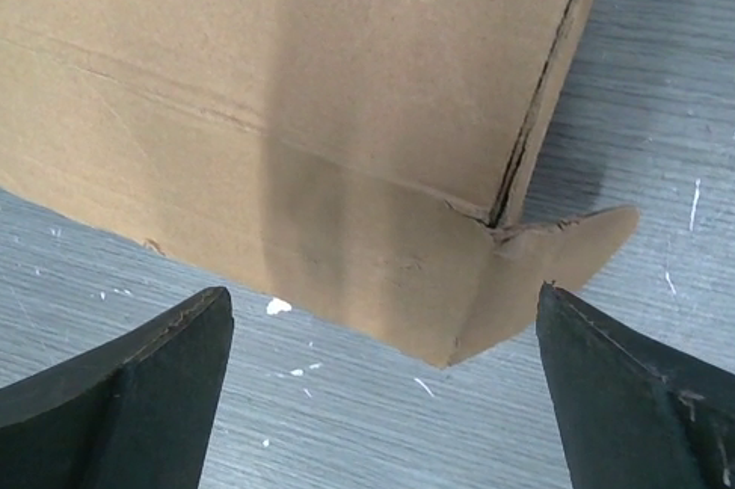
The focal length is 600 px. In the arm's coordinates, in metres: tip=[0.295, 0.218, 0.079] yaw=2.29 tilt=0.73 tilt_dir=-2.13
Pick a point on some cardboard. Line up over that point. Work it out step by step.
Cardboard: pixel (279, 71)
Going straight down, the gripper lands at: (385, 289)
Gap right in the image ≈ -0.024 m
Gap up in the image ≈ 0.056 m
Image right, in the arm's axes = (cos(yaw), sin(yaw)) = (cos(2.29), sin(2.29)) = (-0.659, 0.752)
Image up, in the arm's axes = (-sin(yaw), cos(yaw)) = (-0.752, -0.659)
Move = gap right × image right + gap up × image up = -0.024 × (-0.659, 0.752) + 0.056 × (-0.752, -0.659) = (-0.026, -0.055) m
Goal = tip + move = (0.295, 0.218) + (-0.026, -0.055) = (0.269, 0.163) m
Distance to move = √((-0.026)² + (-0.055)²) = 0.061 m
Lined up to begin with (within 0.02 m)? 0.061 ≥ 0.02, so no
